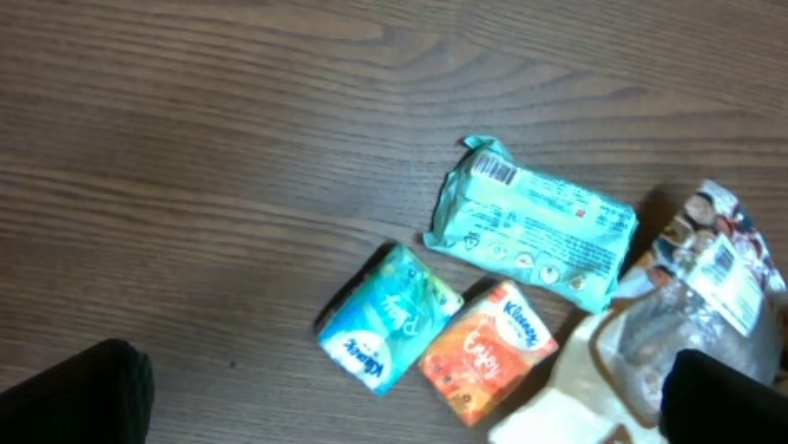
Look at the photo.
- check: width of the pale green wipes packet < 0.1 metres?
- Yes.
- What's the real length of the pale green wipes packet, longest dimension (m)? Answer in a sentence.
- I'd put the pale green wipes packet at 0.117 metres.
- What depth does the camera see the pale green wipes packet at (m)? Answer in a sentence.
- Its depth is about 0.330 metres.
